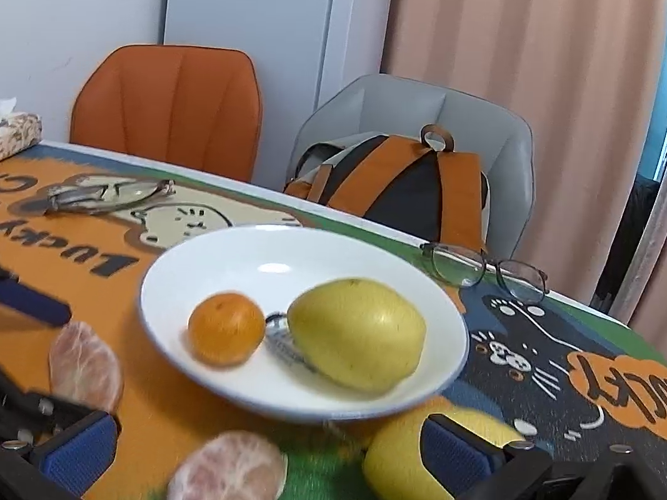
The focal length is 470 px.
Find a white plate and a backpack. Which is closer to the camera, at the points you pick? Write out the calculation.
White plate: at (271, 265), depth ≈ 35.8 cm
Backpack: at (427, 191), depth ≈ 71.5 cm
Compare the depths: 35.8 < 71.5
Closer: white plate
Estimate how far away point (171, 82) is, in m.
1.075
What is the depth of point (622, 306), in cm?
126.9
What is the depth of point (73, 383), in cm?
23.1
